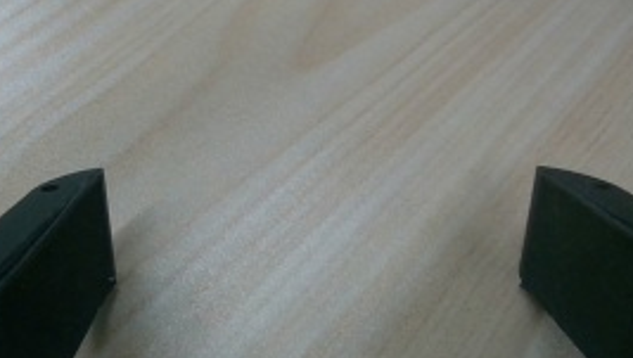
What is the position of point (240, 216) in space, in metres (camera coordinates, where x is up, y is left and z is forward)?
(-0.008, 0.017, 0.111)

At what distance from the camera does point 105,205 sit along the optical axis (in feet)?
0.279

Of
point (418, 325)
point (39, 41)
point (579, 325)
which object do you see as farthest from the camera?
point (39, 41)

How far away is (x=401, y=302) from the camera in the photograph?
0.106 m

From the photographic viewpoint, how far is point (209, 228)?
0.357 feet

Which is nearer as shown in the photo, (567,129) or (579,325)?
(579,325)

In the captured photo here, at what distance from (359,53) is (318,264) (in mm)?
57

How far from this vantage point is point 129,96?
122mm

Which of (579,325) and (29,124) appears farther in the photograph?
(29,124)

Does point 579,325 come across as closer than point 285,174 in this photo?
Yes

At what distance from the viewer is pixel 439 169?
0.393ft

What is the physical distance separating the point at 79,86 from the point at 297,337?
0.261ft

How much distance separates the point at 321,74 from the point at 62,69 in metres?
0.065

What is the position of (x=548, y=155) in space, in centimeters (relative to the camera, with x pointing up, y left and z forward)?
(0.6, -5.4, 12.4)

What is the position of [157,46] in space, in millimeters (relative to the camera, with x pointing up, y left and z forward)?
(34, 41, 130)

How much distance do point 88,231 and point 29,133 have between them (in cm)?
5.1

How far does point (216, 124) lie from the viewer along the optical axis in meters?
0.121

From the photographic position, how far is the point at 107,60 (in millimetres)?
126

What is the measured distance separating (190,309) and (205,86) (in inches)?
2.14

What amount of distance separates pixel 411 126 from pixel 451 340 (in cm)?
4.9

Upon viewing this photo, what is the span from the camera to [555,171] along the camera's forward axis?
89 millimetres

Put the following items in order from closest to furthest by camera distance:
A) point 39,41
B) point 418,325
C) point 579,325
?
1. point 579,325
2. point 418,325
3. point 39,41

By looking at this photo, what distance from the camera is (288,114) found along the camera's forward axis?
123mm
